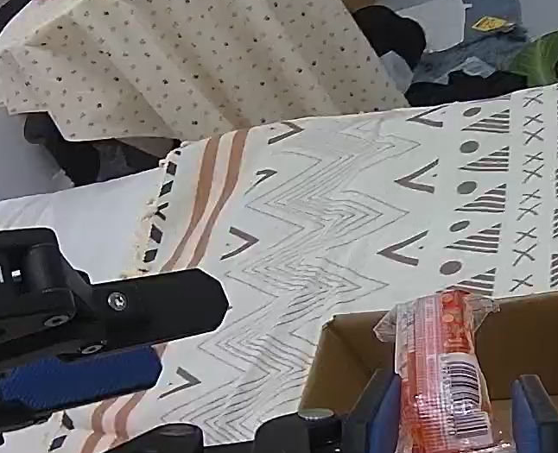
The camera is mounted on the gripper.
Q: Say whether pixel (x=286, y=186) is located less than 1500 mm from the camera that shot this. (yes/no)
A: yes
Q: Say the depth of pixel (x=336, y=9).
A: 891 mm
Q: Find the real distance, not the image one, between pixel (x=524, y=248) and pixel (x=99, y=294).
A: 380 mm
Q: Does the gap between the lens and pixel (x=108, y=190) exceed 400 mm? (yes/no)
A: yes
